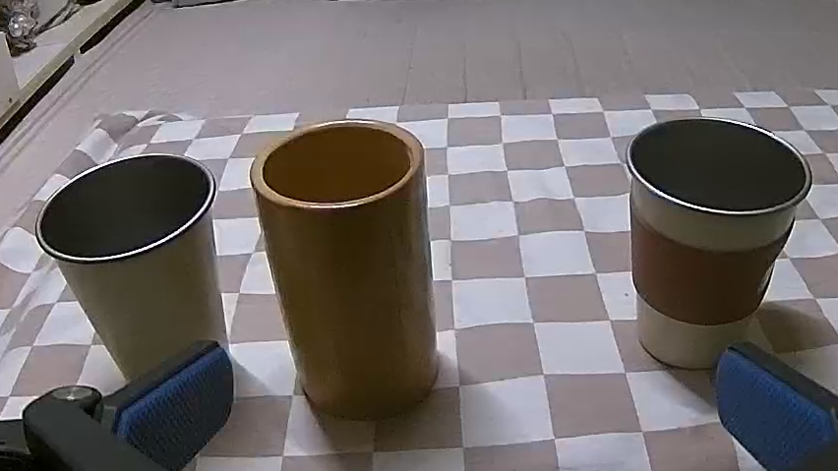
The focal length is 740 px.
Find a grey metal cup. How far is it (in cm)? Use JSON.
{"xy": [138, 262], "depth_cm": 26.6}
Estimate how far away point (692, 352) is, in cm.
33.0
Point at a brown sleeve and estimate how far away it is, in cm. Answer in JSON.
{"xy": [704, 284], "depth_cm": 30.3}
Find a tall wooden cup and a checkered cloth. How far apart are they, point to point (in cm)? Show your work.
Tall wooden cup: at (346, 266), depth ≈ 27.5 cm
Checkered cloth: at (536, 306), depth ≈ 38.4 cm
Offset in the image plane ≈ 8.8 cm
Depth offset = 38.4 - 27.5 = 10.9 cm
Total distance = sqrt(offset in the image plane^2 + depth offset^2) = sqrt(8.8^2 + 10.9^2) = 14.0 cm
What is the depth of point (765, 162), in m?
0.328
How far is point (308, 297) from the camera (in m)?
0.285
